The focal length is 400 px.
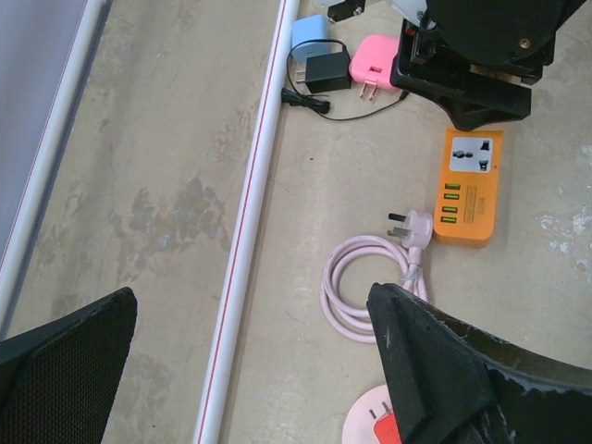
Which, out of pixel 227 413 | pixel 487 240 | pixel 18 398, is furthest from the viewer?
pixel 227 413

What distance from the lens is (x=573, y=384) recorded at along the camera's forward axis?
6.4 cm

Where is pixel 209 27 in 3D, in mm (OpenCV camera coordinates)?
(-126, -284, 575)

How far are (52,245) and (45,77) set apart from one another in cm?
27.7

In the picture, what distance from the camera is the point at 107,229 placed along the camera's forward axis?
0.534 m

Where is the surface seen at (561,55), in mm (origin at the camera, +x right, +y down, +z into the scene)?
(257, -162, 392)

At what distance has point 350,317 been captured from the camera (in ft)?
1.267

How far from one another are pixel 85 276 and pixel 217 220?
21.1cm

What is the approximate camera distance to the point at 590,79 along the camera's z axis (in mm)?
377

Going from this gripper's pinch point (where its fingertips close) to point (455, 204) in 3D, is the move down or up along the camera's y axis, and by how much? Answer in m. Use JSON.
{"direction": "up", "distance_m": 0.041}

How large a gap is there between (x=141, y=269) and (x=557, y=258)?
1.461 feet

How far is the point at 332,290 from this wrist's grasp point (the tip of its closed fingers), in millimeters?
257

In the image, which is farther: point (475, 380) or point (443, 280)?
point (443, 280)

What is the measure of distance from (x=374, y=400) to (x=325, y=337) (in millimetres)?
78

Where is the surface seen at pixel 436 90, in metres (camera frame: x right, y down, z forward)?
(0.093, -0.087, 0.267)

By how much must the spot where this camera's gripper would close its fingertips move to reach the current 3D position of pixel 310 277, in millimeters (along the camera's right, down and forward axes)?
(28, 33, 268)

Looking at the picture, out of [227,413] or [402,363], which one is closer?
[402,363]

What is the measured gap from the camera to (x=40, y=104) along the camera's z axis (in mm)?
614

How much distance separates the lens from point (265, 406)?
1.291 feet

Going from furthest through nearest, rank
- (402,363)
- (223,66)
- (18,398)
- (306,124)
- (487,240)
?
(223,66), (306,124), (487,240), (402,363), (18,398)

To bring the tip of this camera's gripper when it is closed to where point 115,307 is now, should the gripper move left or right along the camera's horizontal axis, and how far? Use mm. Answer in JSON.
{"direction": "left", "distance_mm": 44}

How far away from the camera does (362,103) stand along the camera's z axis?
0.451m

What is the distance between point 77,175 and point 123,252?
0.170 metres

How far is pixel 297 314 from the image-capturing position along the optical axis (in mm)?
409

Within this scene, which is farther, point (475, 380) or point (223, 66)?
point (223, 66)

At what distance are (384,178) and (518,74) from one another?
173mm

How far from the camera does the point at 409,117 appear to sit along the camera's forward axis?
428 millimetres
